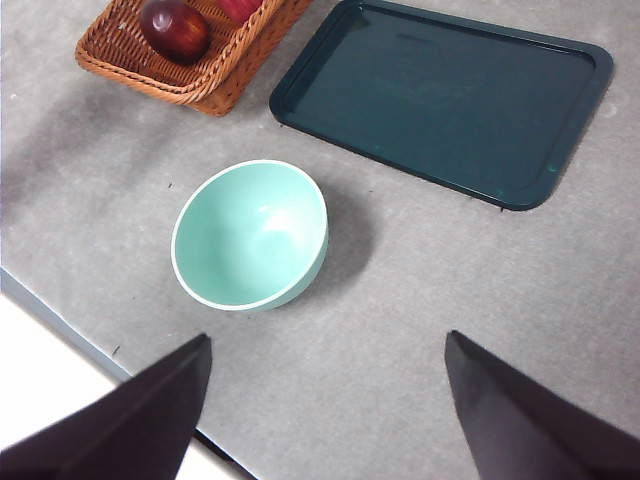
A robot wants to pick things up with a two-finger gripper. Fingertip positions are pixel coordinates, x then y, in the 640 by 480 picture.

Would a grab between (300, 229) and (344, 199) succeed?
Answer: Yes

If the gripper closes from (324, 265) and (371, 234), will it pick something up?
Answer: No

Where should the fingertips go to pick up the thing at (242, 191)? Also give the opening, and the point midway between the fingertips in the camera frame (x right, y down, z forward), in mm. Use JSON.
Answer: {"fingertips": [[203, 308], [283, 240]], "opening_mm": 83, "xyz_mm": [-67, 28, 361]}

